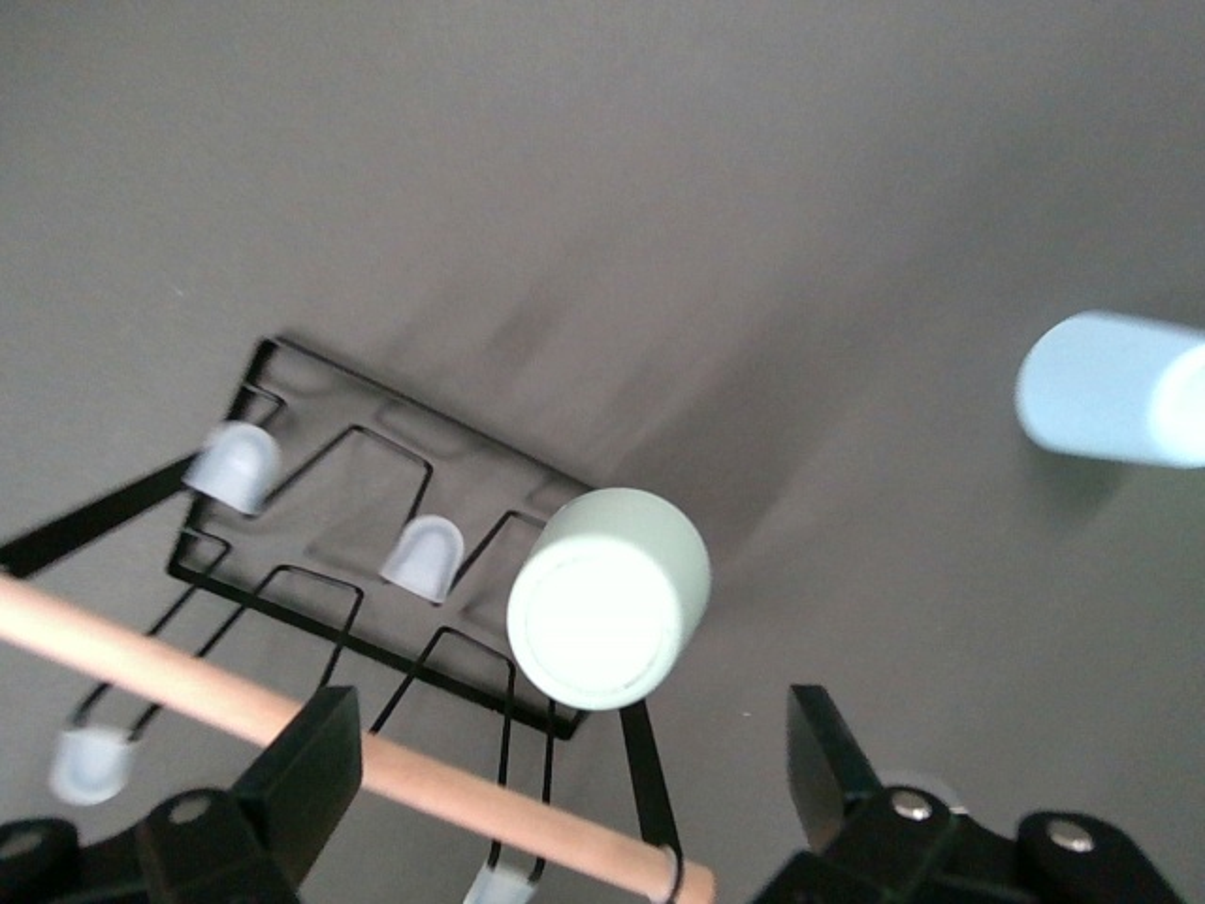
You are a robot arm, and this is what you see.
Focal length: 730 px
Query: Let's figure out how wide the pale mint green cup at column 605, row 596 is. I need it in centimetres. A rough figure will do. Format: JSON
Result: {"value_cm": 6}
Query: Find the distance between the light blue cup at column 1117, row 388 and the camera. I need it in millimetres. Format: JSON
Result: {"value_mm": 338}
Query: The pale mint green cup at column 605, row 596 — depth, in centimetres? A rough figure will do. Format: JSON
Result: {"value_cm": 23}
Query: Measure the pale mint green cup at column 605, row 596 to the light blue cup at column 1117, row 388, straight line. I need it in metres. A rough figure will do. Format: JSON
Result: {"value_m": 0.28}
